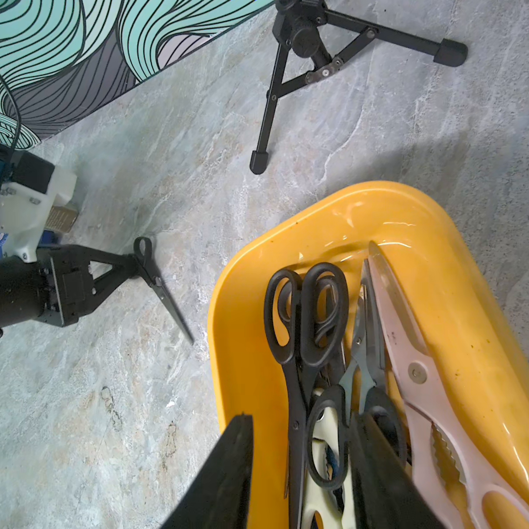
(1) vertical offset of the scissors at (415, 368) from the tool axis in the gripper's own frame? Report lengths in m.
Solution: It's 0.05 meters down in the gripper's frame.
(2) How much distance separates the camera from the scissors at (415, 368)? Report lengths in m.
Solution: Close to 0.18 meters.
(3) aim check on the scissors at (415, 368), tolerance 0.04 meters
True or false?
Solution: False.
